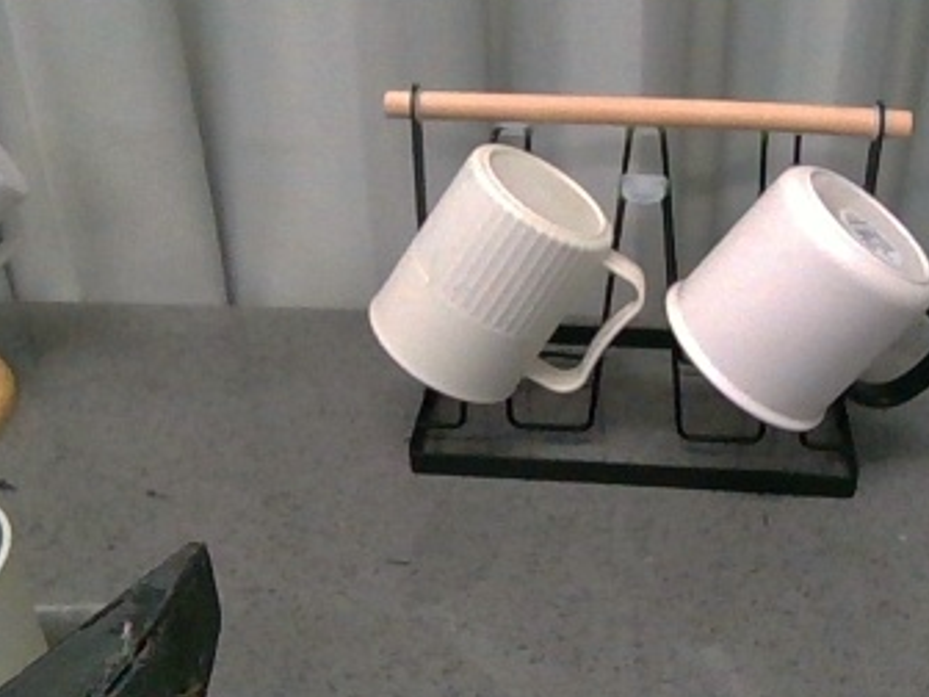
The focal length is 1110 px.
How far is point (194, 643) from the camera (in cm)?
9.2
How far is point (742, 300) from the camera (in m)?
0.485
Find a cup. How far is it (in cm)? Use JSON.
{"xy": [510, 250], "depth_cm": 48.7}
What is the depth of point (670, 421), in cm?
59.7
